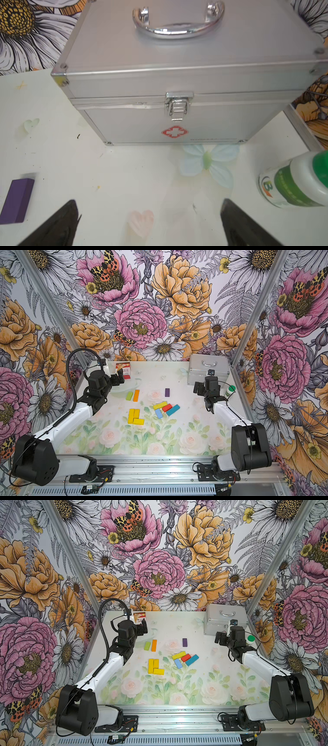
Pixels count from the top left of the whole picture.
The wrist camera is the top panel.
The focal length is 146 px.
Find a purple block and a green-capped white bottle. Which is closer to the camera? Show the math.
Purple block: at (17, 201), depth ≈ 23.4 cm
Green-capped white bottle: at (313, 183), depth ≈ 14.2 cm
Comparison: 14.2 < 23.4
Answer: green-capped white bottle
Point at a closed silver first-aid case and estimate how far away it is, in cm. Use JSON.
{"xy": [187, 71], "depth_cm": 14.2}
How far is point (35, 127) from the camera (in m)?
0.316
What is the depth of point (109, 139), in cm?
26.4
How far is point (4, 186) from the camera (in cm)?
26.0
